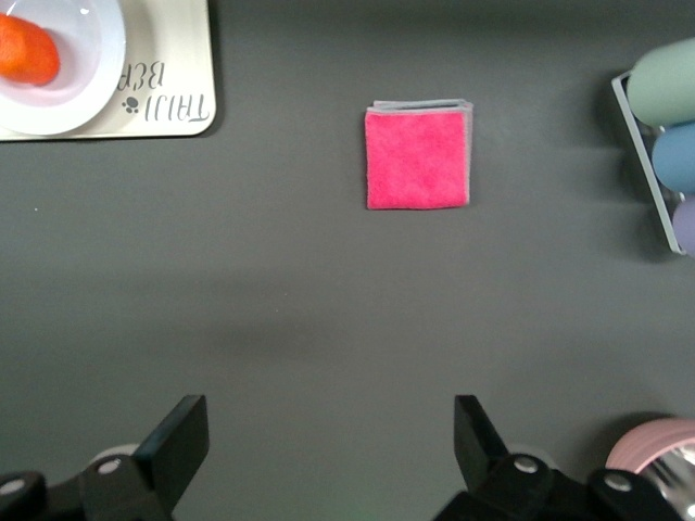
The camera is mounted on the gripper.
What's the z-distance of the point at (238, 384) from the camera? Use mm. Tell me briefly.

The depth of the point at (238, 384) is 581 millimetres.

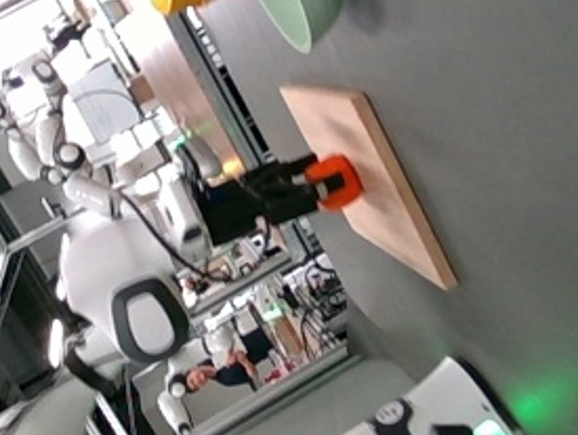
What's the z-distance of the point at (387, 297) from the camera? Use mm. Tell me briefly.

The depth of the point at (387, 297) is 1336 millimetres.

